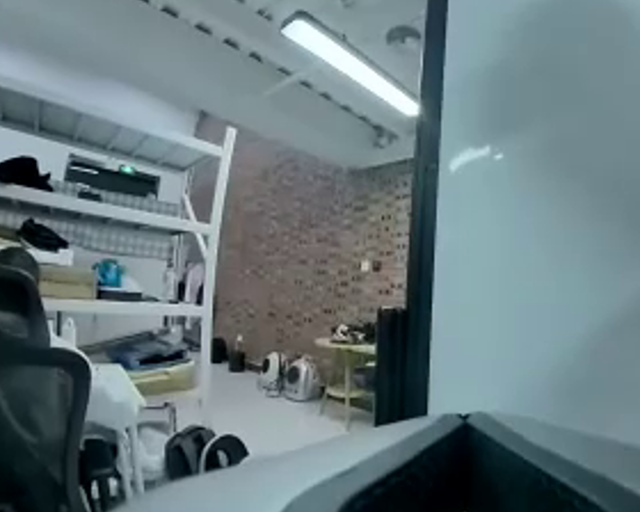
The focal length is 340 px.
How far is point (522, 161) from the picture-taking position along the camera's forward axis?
0.791 feet

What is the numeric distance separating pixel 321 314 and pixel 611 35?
365.5 cm

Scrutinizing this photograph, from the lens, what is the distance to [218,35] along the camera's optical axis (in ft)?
7.539

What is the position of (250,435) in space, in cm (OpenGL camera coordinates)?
(-62.5, -143.2, -278.3)

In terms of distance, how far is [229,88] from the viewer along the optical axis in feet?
8.176

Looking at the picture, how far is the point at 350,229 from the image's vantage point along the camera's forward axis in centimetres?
353.6

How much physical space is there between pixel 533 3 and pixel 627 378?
0.373m

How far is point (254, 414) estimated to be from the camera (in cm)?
319.2

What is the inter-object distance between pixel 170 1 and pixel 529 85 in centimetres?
231.0

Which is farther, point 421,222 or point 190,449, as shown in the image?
point 190,449

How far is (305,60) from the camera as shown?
2.305 m

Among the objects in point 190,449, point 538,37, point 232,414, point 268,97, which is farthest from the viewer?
point 232,414

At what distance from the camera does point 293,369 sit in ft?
12.104

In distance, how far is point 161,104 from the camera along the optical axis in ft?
12.997

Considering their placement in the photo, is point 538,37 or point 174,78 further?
point 174,78

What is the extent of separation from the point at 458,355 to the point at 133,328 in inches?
94.71

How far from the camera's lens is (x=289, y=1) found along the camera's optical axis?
1.888 metres

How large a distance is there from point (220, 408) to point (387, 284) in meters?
1.986

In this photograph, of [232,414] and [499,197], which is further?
[232,414]

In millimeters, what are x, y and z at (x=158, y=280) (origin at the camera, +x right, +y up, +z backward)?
(-1079, -160, -2395)

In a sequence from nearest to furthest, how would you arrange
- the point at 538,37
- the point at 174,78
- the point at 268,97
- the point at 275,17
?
1. the point at 538,37
2. the point at 275,17
3. the point at 174,78
4. the point at 268,97

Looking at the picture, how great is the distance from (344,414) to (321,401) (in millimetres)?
431

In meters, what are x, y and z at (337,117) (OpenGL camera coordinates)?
(0.105, 1.226, -3.007)
